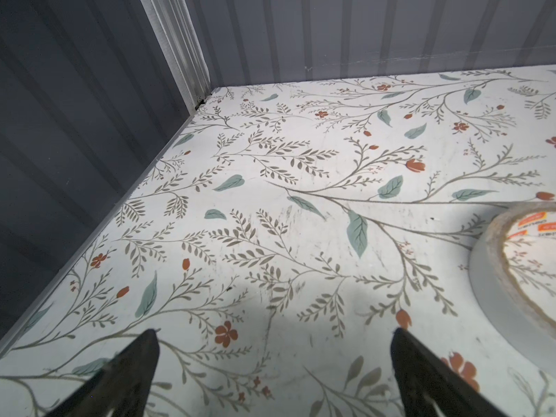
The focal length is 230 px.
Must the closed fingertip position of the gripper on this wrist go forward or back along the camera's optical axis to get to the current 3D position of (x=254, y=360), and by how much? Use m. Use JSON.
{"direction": "forward", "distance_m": 0.043}

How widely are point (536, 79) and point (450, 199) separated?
0.215 metres

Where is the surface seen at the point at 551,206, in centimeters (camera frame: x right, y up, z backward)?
(16.1, 0.1, -14.1)

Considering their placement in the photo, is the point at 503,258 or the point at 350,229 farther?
the point at 350,229

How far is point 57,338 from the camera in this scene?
16.4 cm

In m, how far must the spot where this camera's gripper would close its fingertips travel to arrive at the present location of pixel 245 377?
0.057

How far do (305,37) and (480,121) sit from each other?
25.9 centimetres

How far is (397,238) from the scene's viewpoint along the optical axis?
0.170 meters

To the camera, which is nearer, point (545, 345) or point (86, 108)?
point (545, 345)

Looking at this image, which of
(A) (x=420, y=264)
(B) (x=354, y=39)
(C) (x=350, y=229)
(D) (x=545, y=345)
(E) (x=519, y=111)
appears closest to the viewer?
(D) (x=545, y=345)

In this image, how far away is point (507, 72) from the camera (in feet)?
0.929

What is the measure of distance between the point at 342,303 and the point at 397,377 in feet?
0.192

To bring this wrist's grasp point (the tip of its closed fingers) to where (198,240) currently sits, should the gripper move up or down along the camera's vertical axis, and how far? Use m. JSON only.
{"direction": "up", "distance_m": 0.026}

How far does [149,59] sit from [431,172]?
405 millimetres

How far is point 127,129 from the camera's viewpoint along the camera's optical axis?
32.7cm

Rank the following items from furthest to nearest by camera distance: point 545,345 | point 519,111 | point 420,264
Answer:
point 519,111 → point 420,264 → point 545,345

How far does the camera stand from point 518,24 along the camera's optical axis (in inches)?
11.60

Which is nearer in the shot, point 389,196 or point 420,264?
point 420,264

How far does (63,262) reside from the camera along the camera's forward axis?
0.865ft

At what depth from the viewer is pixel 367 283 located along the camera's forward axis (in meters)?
0.154

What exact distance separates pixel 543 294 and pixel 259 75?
1.415ft

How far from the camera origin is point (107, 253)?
0.674 ft

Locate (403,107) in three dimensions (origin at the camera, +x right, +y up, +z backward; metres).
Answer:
(0.145, 0.109, -0.274)

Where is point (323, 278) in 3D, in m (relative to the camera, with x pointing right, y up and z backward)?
(0.031, -0.045, -0.161)

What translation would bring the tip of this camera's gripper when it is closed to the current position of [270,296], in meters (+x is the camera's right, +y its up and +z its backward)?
(-0.003, -0.005, -0.065)

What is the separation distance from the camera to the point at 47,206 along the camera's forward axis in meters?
0.245

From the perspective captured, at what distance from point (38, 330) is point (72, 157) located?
178 millimetres
